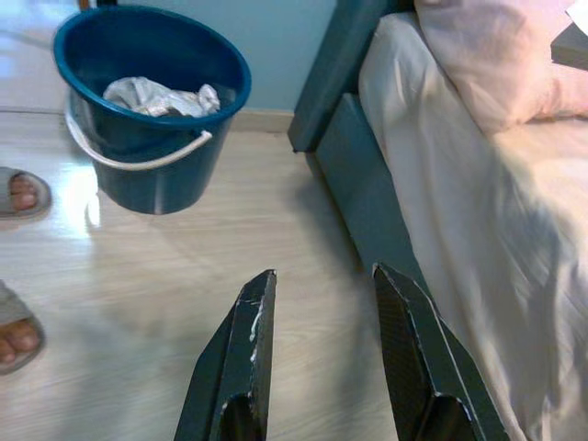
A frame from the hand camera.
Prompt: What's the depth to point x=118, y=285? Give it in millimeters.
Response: In camera coordinates, point x=118, y=285 has a depth of 659 millimeters.

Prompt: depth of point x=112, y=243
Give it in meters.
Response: Point x=112, y=243 is at a depth of 0.702 meters.

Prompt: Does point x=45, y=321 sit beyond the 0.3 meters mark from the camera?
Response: Yes.

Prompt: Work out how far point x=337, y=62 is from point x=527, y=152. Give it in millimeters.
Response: The Euclidean distance from point x=337, y=62 to point x=527, y=152 measures 446 millimeters.

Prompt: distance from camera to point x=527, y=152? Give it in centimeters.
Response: The depth of point x=527, y=152 is 52.0 centimeters.

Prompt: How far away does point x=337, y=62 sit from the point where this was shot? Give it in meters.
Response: Point x=337, y=62 is at a depth of 0.810 meters.

